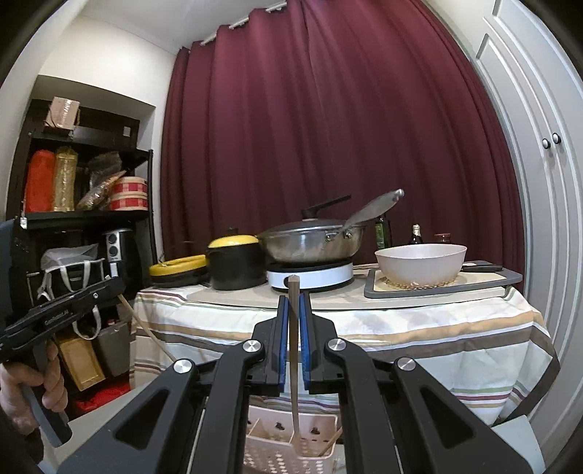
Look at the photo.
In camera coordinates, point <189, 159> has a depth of 42.6in.
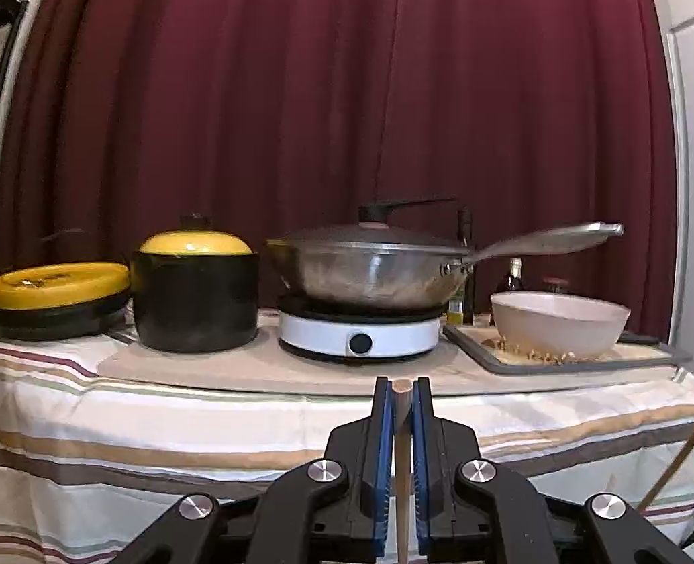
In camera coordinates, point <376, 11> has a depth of 32.6in.
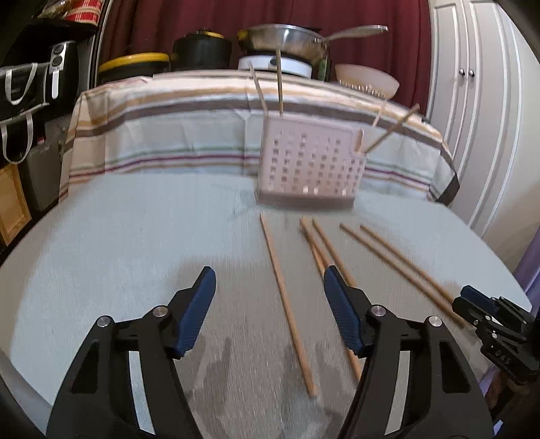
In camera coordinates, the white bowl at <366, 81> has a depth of 18.9in.
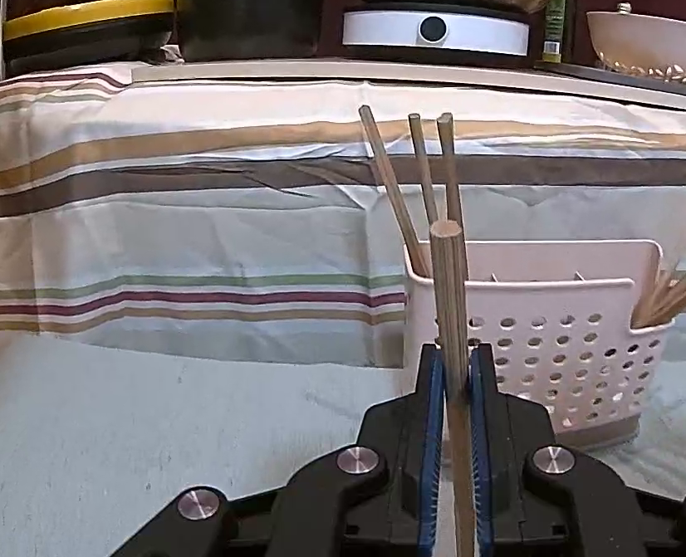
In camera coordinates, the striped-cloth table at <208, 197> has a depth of 20.0in.
